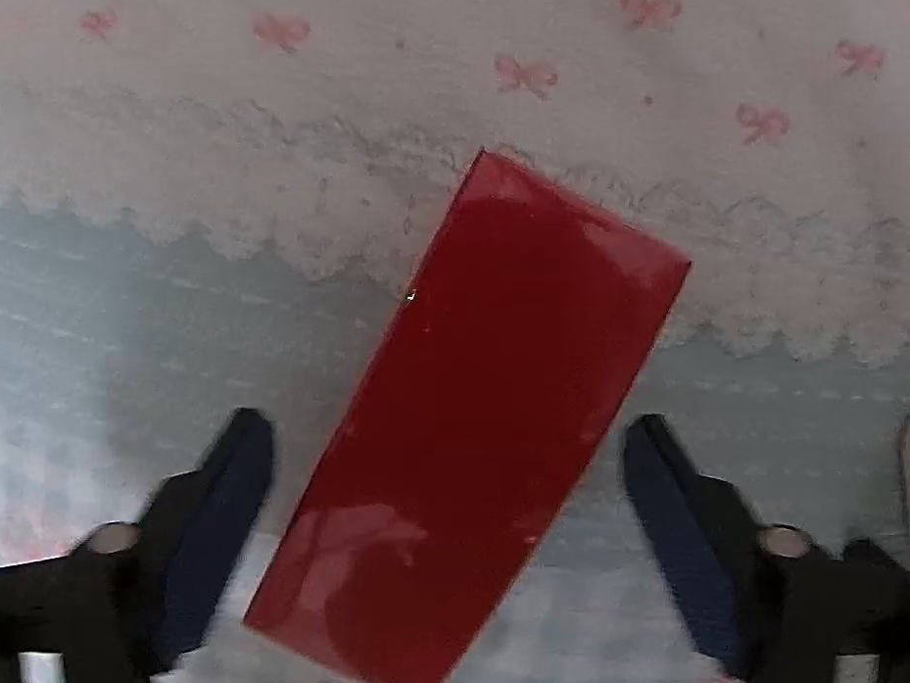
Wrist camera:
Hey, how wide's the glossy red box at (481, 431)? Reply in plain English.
It's about 0.04 m across.
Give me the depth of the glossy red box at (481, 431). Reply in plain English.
Around 0.10 m.
